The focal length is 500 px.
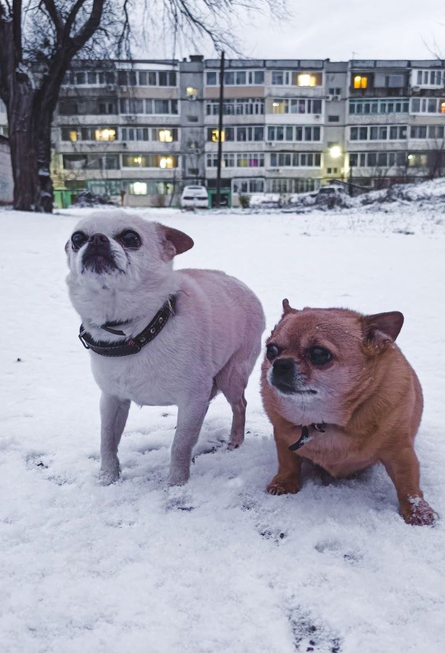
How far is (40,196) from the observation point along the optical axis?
18.2 meters

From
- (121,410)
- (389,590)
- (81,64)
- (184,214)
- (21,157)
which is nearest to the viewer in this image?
(389,590)

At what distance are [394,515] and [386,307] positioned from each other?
497cm

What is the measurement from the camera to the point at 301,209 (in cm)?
3221

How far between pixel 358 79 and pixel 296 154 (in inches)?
378

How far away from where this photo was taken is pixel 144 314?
8.45ft

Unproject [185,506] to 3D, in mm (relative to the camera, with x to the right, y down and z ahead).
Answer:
(-187, 919, 2559)

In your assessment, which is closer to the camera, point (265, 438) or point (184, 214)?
point (265, 438)

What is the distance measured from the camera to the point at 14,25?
16329 millimetres

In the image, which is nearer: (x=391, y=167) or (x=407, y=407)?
(x=407, y=407)

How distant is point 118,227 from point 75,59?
901 inches

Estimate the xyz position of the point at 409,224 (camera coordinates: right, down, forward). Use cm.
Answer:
(722, -394, 1901)

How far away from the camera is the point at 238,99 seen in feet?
163

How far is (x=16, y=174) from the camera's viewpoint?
17.3m

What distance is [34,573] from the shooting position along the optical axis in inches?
81.0

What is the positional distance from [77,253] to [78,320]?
13.1 ft

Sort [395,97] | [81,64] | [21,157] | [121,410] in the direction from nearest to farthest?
[121,410] → [21,157] → [81,64] → [395,97]

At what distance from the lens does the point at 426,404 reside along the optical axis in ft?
12.9

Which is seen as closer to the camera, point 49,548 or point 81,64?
point 49,548

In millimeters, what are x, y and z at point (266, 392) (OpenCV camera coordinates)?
(234, 347, 2633)

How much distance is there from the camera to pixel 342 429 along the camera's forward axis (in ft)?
7.70

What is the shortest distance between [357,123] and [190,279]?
53.1 meters

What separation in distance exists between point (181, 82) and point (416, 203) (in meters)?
32.4
